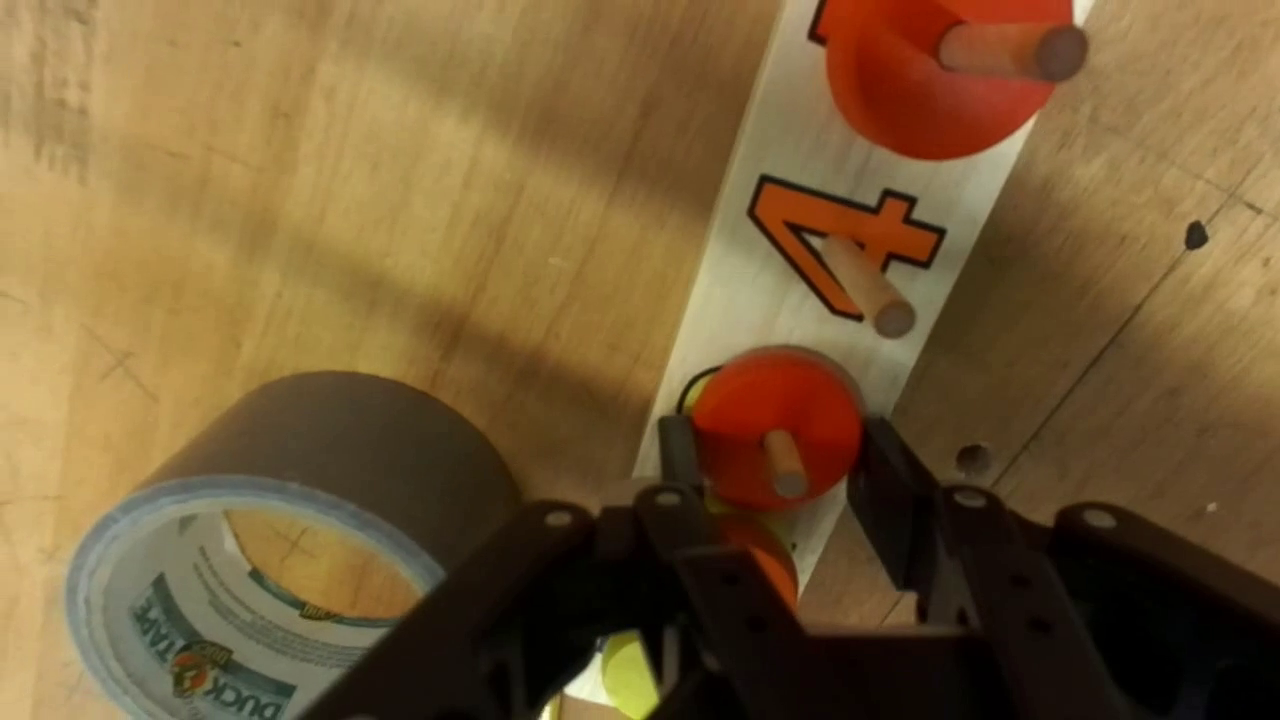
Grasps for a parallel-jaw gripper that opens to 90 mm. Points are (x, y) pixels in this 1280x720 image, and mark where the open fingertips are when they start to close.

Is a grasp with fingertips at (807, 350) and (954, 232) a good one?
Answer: Yes

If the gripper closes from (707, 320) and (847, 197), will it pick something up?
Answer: No

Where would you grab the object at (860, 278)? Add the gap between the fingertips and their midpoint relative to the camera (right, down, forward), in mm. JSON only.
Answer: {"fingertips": [[808, 323], [911, 219]], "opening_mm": 31, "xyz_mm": [47, -20, 161]}

